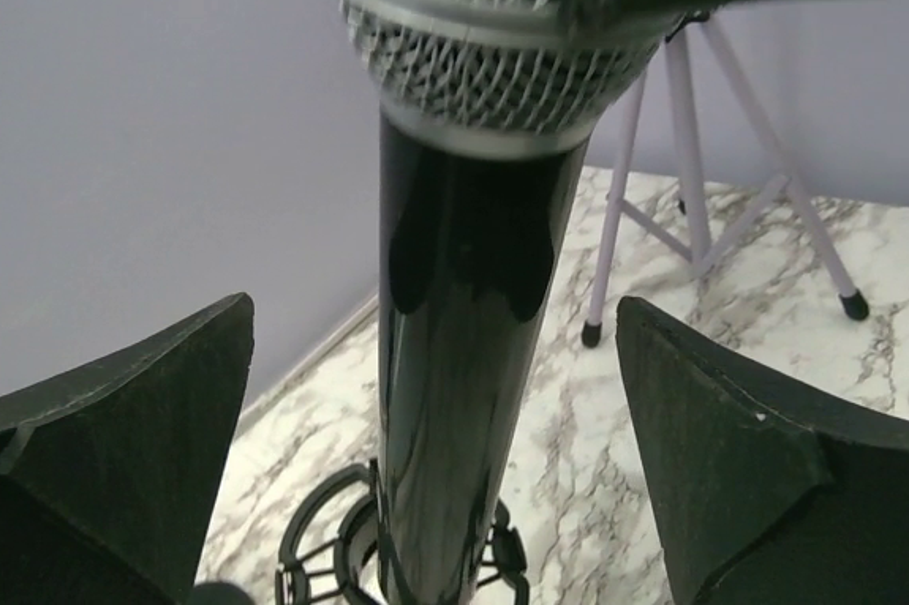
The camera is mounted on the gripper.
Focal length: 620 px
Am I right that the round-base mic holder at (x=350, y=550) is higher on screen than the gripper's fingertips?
No.
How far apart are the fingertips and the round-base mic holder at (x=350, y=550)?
Measured from the fingertips, the round-base mic holder at (x=350, y=550) is 13.5 centimetres away.
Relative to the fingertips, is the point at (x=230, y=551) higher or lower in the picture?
The point at (x=230, y=551) is lower in the picture.
